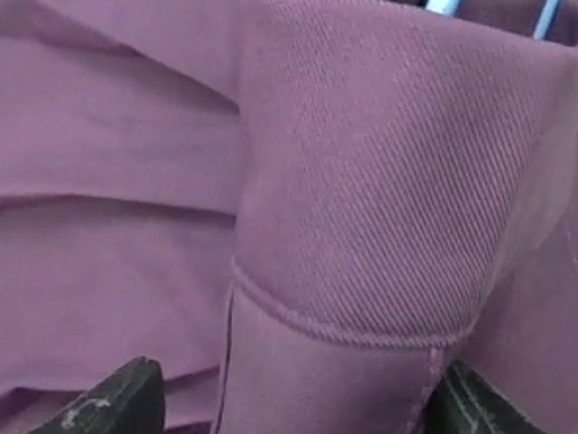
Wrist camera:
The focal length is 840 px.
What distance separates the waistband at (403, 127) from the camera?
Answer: 4 in.
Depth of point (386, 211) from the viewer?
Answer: 4 in.
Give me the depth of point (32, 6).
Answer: 14 in.
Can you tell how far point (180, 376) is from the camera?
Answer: 12 in.
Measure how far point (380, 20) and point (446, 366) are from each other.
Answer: 2 in.
